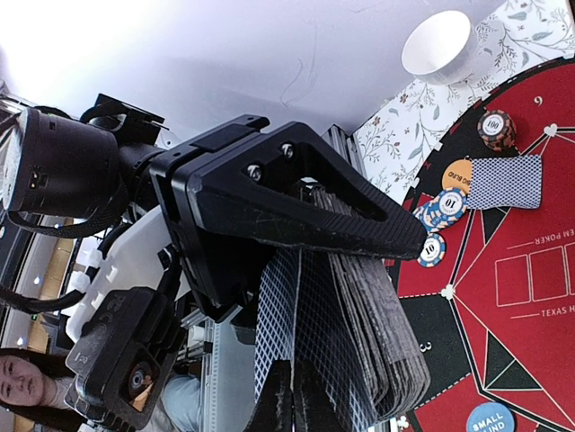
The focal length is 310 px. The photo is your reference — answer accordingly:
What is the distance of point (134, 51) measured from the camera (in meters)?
0.45

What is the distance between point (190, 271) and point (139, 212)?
0.179 feet

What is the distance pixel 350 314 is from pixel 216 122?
58.3cm

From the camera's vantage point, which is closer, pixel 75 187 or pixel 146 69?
pixel 75 187

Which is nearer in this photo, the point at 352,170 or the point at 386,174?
the point at 352,170

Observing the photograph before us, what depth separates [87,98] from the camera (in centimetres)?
51.9

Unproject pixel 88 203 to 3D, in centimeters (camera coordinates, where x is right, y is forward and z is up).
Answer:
(-11.0, 14.4, 0.6)

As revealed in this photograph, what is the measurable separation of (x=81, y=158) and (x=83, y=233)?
4.7cm

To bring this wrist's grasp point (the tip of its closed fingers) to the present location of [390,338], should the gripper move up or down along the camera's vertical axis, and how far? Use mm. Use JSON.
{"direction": "up", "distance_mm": 19}

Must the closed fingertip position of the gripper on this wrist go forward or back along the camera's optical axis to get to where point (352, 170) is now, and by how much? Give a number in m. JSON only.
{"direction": "forward", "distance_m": 0.028}

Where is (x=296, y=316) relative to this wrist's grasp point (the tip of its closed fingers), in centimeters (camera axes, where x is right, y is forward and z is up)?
(0.1, 1.0, 1.7)

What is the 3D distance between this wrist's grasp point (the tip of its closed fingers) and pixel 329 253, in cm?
4.2

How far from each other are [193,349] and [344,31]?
0.86 m

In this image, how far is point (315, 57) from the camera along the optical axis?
0.48 meters

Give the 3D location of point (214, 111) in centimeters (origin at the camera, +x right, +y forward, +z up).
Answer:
(-14.9, 57.6, 20.5)

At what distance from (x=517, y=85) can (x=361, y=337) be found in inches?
14.58

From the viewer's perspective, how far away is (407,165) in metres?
0.40

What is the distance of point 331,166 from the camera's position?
12.3 cm

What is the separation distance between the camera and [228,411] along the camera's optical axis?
55.9cm

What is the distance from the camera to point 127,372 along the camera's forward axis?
3.21 inches

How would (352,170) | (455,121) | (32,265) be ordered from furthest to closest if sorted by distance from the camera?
(32,265) > (455,121) > (352,170)

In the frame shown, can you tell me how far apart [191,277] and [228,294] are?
0.068ft

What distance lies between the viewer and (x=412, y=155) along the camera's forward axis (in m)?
0.40

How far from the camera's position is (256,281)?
15.5 centimetres

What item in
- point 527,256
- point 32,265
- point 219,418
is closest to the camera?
point 527,256

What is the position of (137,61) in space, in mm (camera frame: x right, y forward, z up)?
(-279, 468, 280)

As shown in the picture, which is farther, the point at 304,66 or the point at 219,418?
the point at 219,418
